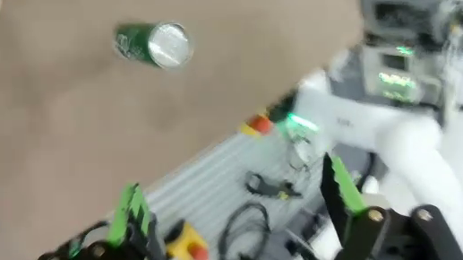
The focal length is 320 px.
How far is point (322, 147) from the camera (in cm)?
90.9
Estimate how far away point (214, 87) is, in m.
0.568
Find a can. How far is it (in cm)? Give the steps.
Position in the image: (152, 44)
Endpoints: (152, 65), (153, 23)
Size in pixels = sqrt((153 - 152)^2 + (65 - 23)^2) = 42 px
Physical size ≈ 4.7 cm
Depth = focal length * physical size / size in pixels = 320 * 4.7 / 42 = 35.8 cm
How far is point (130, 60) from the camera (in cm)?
46.2
